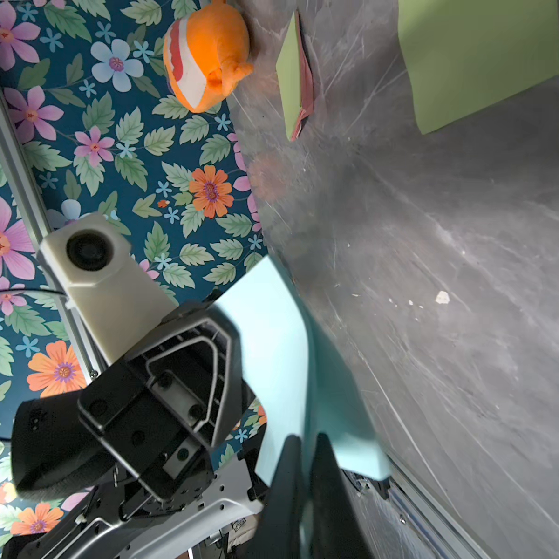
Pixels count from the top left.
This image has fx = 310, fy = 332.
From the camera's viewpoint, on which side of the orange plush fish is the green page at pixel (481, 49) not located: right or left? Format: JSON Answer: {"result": "left"}
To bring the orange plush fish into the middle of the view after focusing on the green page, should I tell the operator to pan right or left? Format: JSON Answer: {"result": "left"}
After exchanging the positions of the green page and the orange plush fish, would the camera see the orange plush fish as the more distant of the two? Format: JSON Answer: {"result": "no"}
